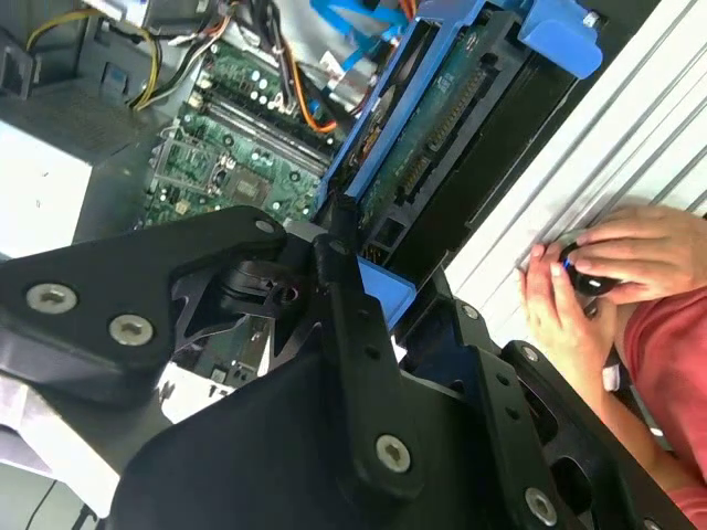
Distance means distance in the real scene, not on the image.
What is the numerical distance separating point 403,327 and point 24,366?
0.097 m

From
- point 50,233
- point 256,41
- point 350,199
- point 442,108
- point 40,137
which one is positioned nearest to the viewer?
point 442,108

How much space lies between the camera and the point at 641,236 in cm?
43.5

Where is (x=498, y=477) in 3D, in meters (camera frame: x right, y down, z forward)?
(0.024, 0.034, 0.070)

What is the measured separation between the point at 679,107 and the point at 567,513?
499 mm

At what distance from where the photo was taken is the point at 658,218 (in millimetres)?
441

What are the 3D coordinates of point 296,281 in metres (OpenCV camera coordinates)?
(-0.013, 0.004, 0.108)

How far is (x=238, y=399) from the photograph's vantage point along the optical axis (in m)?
0.069

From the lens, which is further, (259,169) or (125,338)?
(259,169)

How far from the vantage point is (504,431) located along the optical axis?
7.8 cm

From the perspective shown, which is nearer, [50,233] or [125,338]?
[125,338]

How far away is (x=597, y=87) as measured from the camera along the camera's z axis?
41.9 centimetres

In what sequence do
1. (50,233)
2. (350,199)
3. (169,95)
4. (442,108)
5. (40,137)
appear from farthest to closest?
(169,95)
(50,233)
(40,137)
(350,199)
(442,108)

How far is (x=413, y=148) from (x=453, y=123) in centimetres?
1.4

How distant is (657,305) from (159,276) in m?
0.762

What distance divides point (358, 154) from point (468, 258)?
0.369 meters

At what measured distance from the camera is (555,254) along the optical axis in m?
0.484

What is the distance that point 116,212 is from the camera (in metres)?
0.415

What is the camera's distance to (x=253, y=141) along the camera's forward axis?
439 millimetres

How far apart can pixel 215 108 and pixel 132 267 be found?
1.250 ft

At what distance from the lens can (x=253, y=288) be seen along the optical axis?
0.343 feet

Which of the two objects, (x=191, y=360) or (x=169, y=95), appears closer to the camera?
(x=191, y=360)

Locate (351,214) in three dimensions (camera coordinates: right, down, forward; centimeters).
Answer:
(0.0, -1.6, 14.4)
